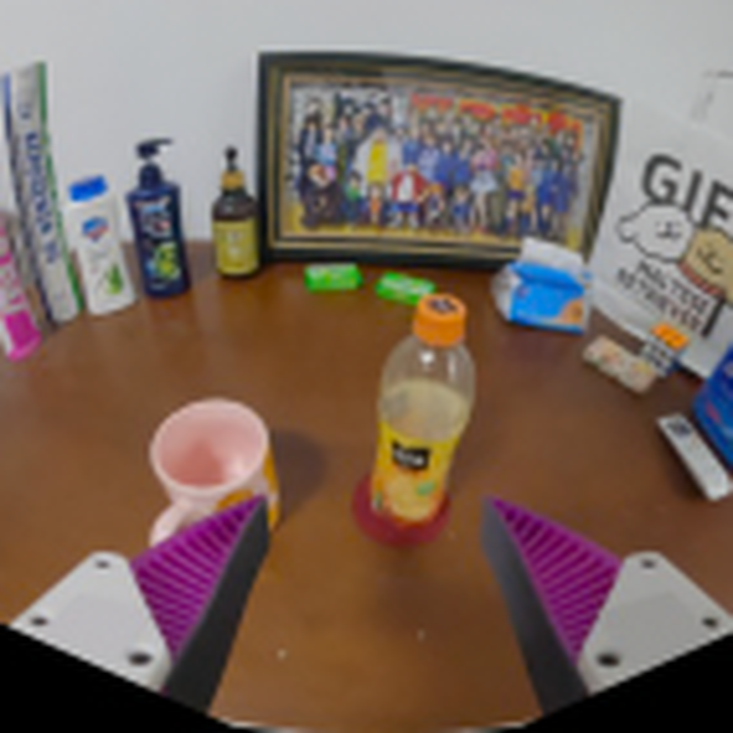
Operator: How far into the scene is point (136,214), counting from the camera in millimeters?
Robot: 562 mm
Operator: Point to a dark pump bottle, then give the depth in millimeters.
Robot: (157,224), 578 mm
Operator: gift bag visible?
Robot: Yes
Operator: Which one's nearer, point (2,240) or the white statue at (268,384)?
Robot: I don't see the white statue anywhere in the frame.
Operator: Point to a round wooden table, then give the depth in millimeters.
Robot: (369,611), 323 mm
